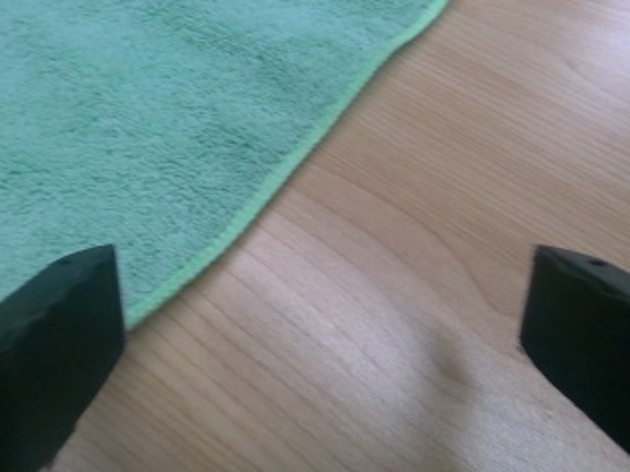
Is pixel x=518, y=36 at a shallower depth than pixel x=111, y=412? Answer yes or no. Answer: No
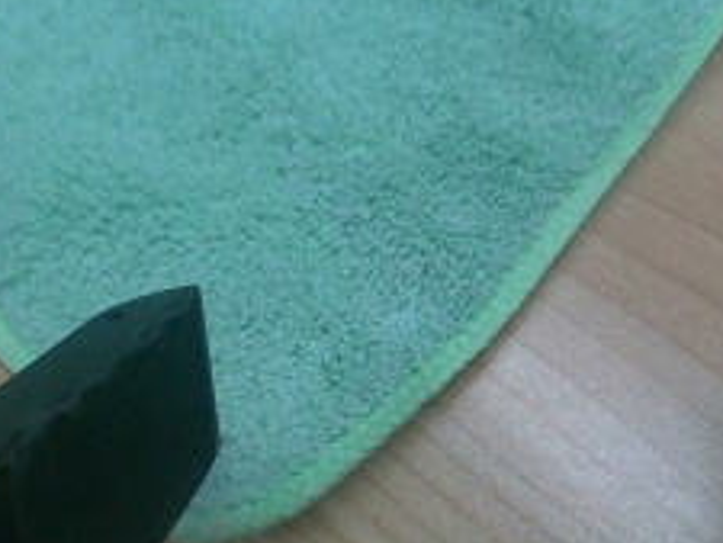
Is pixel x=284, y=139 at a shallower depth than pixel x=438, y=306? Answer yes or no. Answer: No
